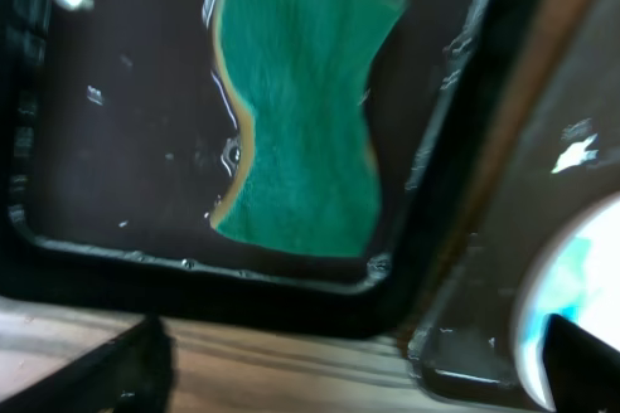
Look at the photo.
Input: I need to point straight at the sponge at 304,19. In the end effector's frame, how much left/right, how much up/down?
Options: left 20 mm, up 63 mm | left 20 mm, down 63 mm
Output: left 20 mm, up 63 mm
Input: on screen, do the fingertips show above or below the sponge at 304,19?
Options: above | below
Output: below
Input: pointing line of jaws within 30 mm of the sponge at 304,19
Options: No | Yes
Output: No
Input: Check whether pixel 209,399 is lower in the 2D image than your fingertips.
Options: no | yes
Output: yes
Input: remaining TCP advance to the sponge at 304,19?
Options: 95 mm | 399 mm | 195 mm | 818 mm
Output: 95 mm
